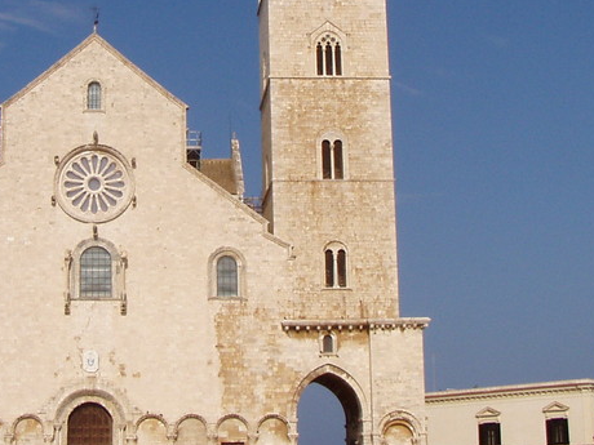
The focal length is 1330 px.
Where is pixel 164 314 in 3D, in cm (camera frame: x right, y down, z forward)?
(-459, 318, 4631)

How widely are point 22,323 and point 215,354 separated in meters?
6.70

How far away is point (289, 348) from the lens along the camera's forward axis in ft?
153

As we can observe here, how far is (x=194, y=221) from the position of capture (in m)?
47.3

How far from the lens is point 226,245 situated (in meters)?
47.2

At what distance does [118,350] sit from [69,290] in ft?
8.71

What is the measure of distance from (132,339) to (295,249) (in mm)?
6664

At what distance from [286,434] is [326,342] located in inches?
136

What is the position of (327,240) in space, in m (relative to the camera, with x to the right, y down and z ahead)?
(1.07, 0.64, 48.22)

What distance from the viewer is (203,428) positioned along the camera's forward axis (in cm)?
4586

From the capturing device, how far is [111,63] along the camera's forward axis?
157ft

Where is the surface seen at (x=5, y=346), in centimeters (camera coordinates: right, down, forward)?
(-992, 424, 4523)

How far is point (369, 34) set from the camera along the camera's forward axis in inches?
1958

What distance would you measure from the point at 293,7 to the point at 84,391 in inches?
634

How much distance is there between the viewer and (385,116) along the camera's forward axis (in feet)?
161

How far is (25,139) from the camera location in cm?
4672

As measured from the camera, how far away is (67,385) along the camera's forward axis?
45.3m

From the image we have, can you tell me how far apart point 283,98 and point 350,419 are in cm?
1188
